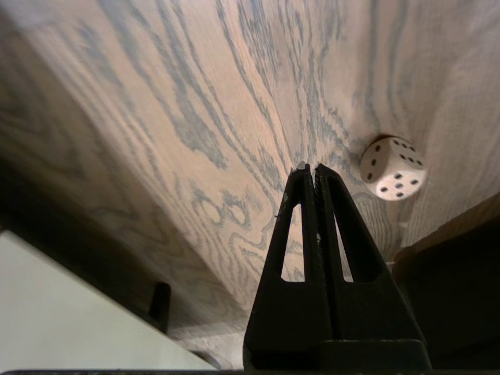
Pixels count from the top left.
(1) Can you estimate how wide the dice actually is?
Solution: 64 millimetres
